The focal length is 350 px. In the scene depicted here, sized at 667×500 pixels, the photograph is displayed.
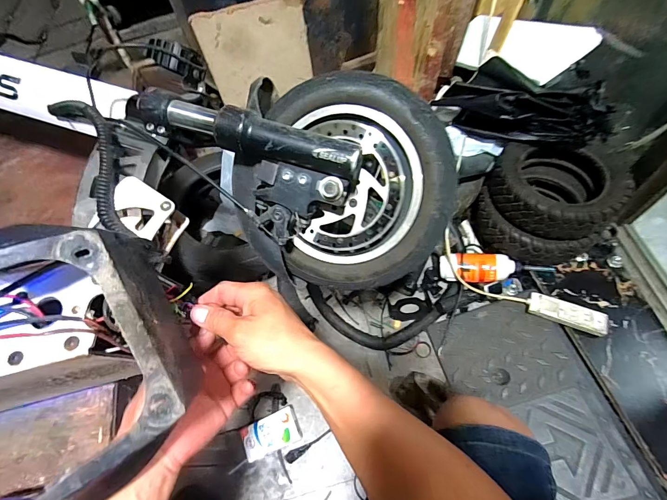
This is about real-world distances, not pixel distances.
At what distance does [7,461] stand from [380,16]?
1.091 meters

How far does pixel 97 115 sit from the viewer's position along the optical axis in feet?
1.323

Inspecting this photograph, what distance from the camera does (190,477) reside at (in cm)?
67.8

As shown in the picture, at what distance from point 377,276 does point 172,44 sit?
1.163 feet

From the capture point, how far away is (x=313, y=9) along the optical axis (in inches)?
30.05

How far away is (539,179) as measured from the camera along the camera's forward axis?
2.835 feet

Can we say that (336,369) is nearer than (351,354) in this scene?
Yes

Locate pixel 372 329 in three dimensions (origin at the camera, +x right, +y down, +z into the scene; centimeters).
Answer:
(9.3, 18.7, 81.8)

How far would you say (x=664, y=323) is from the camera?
70.9 cm

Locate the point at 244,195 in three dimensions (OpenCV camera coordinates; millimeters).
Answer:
(-101, -61, 393)

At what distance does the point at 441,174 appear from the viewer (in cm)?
36.5

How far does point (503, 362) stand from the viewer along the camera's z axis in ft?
2.382

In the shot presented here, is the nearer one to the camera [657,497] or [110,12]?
[657,497]

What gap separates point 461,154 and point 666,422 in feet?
2.117

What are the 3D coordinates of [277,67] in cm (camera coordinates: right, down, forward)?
(-13.4, -43.4, 82.4)

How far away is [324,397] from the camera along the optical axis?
1.031ft

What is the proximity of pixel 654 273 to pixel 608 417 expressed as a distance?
0.344 metres

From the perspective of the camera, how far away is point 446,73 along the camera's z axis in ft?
2.874

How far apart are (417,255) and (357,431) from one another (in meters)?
0.191

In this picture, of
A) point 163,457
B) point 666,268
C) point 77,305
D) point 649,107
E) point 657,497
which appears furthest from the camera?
point 666,268

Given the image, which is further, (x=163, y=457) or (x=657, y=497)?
(x=657, y=497)

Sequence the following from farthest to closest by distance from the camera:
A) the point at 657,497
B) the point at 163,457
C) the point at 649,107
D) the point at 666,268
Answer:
the point at 666,268 > the point at 649,107 > the point at 657,497 > the point at 163,457

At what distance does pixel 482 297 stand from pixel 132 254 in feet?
2.412
